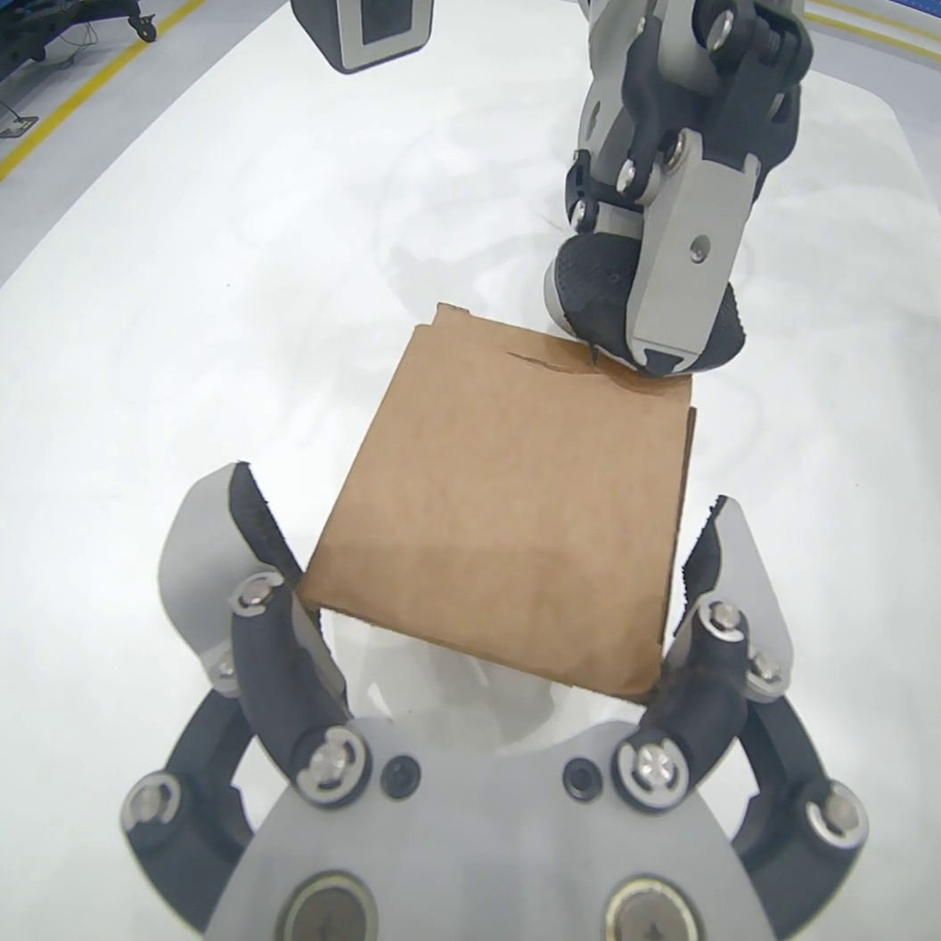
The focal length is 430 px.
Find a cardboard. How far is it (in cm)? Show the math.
Location: (506, 511)
Edge pixels: (360, 448), (674, 545)
Apparent span = √((674 - 360)² + (545 - 448)²) = 329 px
True span ≈ 8.2 cm
Distance from the camera = focal length · true span / apparent span = 430 · 8.2 / 329 = 10.7 cm
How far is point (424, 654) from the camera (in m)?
0.163
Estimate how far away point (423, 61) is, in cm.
32.6
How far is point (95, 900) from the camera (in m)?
0.122
